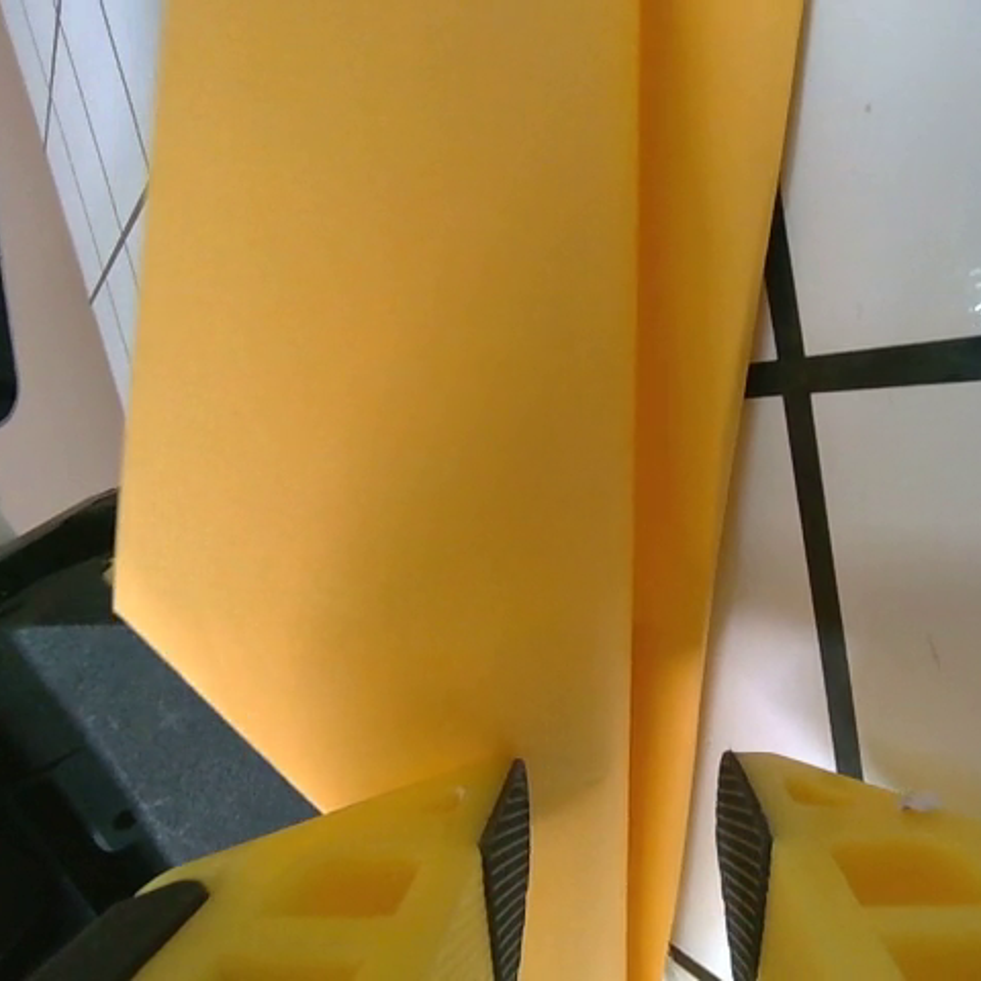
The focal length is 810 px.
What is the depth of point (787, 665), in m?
0.101
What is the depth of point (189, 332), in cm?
8.3
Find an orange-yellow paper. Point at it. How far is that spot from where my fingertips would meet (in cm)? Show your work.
Where the fingertips would meet: at (624, 797), depth ≈ 9.3 cm
Orange-yellow paper: at (417, 315), depth ≈ 8.1 cm
Ahead = object depth − fingertip depth = 8.1 − 9.3 = -1.2 cm
Right of the fingertips ≈ -2.1 cm
Down from the fingertips ≈ -5.3 cm
Straight-line distance = √(ahead² + right² + down²) = √((-1.2)² + (-2.1)² + (-5.3)²) = 5.8 cm
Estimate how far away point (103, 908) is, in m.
0.115
